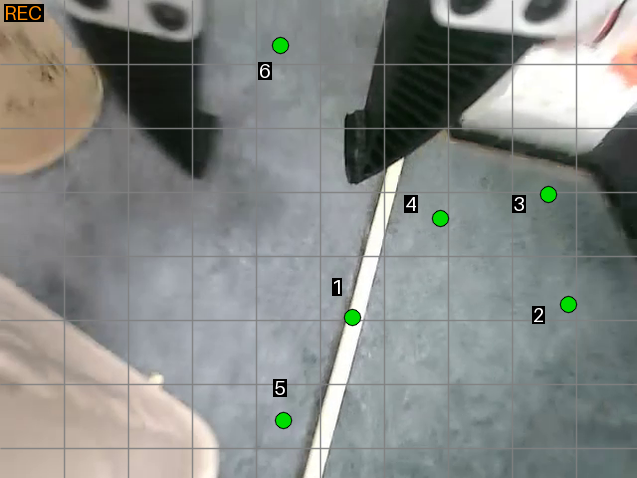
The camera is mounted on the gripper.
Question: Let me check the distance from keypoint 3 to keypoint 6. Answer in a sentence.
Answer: That's roughly 14.0 centimetres.

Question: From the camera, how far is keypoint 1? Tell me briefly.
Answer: Looks like 16.8 centimetres.

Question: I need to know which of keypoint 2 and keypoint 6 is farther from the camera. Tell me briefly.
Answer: Keypoint 6.

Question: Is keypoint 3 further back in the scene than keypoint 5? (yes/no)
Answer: Yes.

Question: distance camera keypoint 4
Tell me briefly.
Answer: About 18.4 centimetres from the camera.

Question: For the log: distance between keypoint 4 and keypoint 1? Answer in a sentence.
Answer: It comes to 5.5 centimetres.

